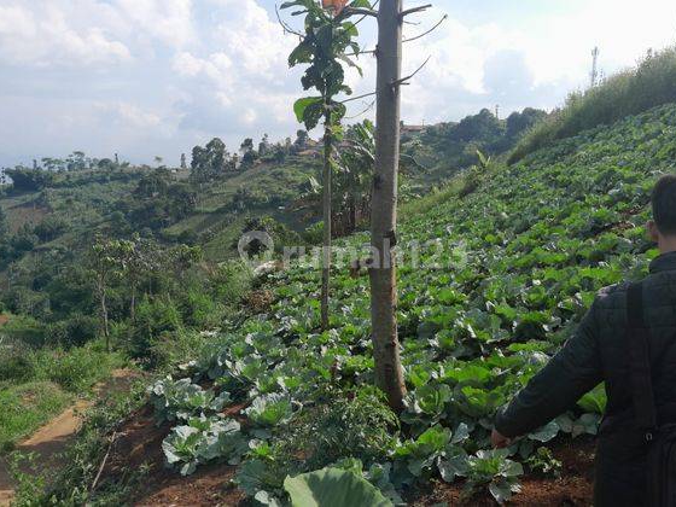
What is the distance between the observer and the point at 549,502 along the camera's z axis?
9.48ft

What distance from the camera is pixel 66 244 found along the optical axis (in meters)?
63.3

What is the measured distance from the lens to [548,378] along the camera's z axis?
223 centimetres

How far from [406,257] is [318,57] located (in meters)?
5.33

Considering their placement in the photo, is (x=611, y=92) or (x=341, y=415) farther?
(x=611, y=92)

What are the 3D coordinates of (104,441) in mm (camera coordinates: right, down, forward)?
(-2457, 1977, 6015)

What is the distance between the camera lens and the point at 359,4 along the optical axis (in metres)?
5.73

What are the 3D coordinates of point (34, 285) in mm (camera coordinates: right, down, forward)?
(-26714, 2816, 50462)

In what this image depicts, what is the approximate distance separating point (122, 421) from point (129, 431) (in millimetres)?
610

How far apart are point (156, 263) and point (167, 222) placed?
32.3 meters

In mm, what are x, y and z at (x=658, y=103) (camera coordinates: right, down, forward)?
(9060, -4247, 15731)

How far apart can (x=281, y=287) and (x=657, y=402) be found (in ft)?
31.5

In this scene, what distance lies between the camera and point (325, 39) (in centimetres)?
666

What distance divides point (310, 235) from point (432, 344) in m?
19.7

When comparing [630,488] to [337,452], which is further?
[337,452]

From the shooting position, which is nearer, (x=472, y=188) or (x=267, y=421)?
(x=267, y=421)

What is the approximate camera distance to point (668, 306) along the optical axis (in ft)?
6.33

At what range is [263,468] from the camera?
3.69 meters

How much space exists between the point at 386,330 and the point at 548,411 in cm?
182

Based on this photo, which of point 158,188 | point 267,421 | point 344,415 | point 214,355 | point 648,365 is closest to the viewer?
point 648,365

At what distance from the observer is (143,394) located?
7558 millimetres

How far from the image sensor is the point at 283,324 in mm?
8125

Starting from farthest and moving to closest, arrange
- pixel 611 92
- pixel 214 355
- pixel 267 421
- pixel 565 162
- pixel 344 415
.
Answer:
pixel 611 92
pixel 565 162
pixel 214 355
pixel 267 421
pixel 344 415
